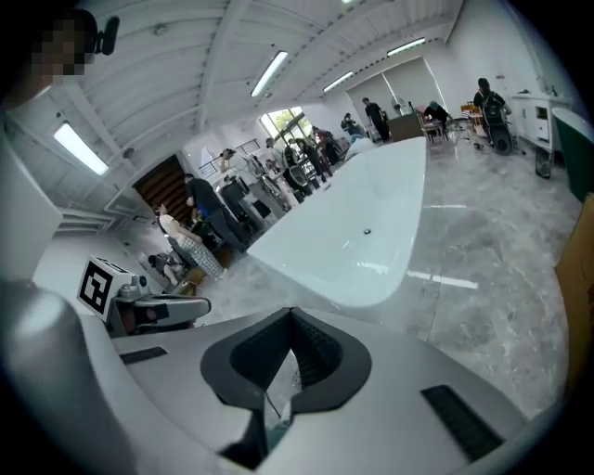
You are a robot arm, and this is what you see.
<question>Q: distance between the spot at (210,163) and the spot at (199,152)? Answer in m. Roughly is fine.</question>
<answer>0.4 meters</answer>
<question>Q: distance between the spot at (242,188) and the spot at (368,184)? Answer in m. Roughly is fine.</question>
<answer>2.8 meters</answer>
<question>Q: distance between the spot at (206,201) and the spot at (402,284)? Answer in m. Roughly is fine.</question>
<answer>2.5 meters</answer>
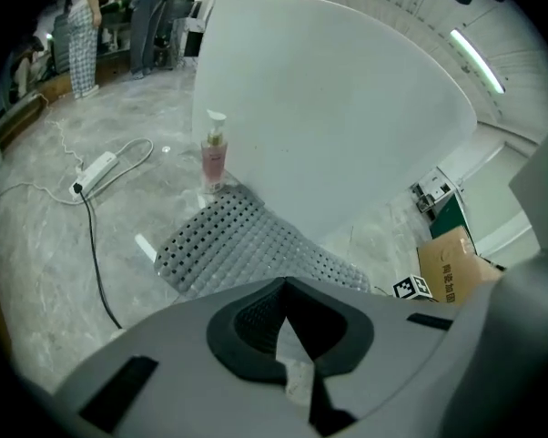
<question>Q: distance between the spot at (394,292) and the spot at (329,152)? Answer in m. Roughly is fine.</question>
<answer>0.8 meters</answer>
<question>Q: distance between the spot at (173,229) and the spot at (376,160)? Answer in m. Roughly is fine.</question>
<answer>0.5 meters</answer>
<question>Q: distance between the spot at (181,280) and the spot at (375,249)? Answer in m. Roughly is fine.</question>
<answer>0.8 meters</answer>
